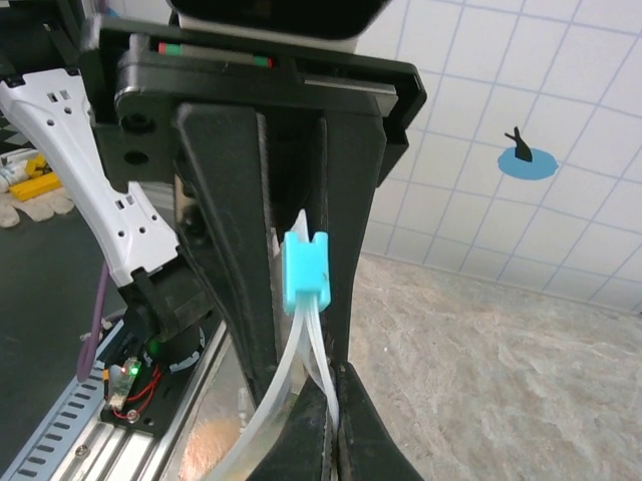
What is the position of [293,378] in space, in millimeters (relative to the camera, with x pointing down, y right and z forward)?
(33, -7, 93)

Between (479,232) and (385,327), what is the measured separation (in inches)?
9.84

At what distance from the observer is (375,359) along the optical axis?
19.92 inches

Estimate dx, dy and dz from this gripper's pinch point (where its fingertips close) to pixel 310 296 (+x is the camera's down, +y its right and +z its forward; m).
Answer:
(-0.023, -0.005, -0.010)

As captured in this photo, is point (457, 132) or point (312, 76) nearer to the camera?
point (312, 76)

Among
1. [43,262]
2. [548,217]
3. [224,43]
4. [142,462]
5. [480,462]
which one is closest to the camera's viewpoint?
[224,43]

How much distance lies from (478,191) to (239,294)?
58.7 centimetres

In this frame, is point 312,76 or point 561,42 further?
point 561,42

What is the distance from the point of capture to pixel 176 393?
0.429 meters

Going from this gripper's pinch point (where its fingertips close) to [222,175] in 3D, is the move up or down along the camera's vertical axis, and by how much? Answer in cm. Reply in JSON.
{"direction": "up", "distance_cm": 5.1}

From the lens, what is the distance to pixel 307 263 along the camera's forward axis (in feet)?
0.284

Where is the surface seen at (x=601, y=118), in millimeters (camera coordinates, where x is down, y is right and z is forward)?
(-163, 368, 516)

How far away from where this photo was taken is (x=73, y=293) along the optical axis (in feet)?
1.703

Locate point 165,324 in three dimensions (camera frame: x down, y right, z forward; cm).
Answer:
(7.7, -14.7, 36.0)

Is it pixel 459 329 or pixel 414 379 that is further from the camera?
pixel 459 329

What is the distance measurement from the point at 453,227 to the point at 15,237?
0.685m

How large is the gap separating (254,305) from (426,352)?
0.473 metres

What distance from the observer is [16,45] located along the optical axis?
0.319m

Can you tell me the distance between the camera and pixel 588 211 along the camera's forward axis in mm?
601

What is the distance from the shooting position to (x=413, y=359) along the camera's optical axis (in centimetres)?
51.3

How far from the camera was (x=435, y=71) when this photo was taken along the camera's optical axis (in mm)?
517

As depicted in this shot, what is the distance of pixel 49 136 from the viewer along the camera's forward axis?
330 mm

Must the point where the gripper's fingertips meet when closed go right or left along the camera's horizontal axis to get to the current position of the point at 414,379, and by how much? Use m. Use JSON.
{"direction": "right", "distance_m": 0.111}

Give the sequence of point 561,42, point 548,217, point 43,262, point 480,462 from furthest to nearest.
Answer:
1. point 548,217
2. point 43,262
3. point 561,42
4. point 480,462

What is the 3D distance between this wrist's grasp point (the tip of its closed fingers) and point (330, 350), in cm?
0.9

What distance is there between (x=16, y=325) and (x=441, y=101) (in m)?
0.617

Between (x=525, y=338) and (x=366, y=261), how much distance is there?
261 millimetres
